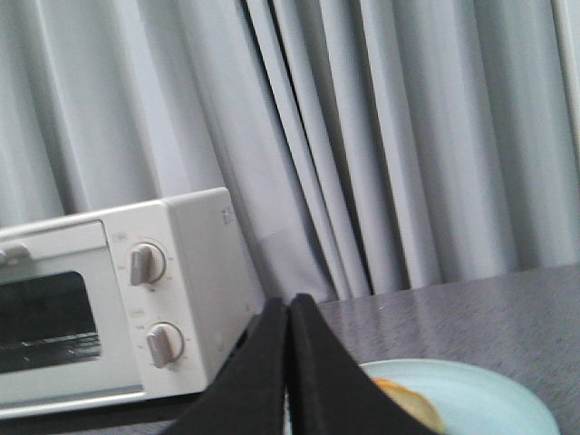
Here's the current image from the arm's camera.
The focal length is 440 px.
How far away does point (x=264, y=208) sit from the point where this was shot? It's 73.0 cm away.
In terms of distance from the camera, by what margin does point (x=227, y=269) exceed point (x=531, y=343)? 8.5 cm.
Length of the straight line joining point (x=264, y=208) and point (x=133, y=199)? 22.6 cm
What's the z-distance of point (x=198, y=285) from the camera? It's 43.1 cm away.
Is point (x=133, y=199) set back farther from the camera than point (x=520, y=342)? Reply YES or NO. YES
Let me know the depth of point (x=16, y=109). That's 74.0 cm.
